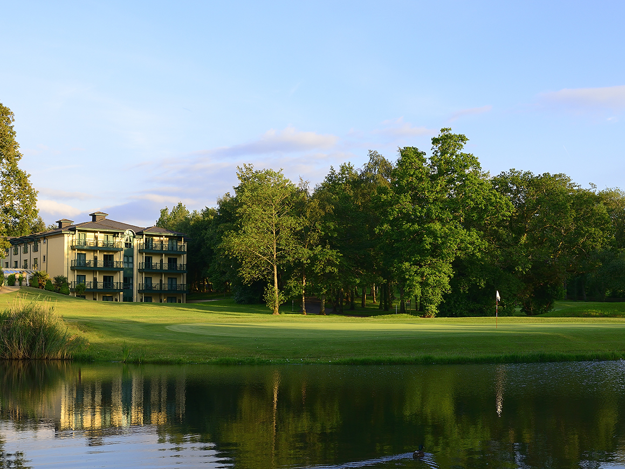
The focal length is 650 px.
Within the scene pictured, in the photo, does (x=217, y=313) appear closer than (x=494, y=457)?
No

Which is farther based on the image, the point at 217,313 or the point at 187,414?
the point at 217,313

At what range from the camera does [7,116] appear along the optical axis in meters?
59.5

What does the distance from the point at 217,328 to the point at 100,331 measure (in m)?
7.11

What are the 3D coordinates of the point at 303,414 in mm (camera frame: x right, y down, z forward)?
(-239, 4830, 17270)

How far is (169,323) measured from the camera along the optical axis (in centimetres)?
4414

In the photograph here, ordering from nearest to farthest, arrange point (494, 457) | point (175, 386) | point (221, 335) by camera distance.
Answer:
point (494, 457)
point (175, 386)
point (221, 335)

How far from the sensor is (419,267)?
59244mm

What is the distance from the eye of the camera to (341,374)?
25220 millimetres

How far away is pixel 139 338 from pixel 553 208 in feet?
159

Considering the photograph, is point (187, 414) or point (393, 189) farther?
point (393, 189)

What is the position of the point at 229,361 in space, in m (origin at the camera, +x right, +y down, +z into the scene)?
(-3.69, 5.73, 29.21)

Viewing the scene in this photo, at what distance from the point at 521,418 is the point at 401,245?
43.9m

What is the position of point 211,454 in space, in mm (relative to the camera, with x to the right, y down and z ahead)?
(-2022, 4422, 13016)

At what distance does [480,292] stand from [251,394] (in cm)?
4809

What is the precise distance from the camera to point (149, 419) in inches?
673

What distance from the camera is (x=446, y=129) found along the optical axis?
61.5 m

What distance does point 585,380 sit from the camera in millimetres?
23275

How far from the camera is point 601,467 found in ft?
38.5

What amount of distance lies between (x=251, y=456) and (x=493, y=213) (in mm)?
53011

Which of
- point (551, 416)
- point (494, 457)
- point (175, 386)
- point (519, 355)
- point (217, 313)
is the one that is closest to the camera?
point (494, 457)

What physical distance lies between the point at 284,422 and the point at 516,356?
53.7 feet

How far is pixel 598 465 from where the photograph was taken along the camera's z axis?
1190 centimetres
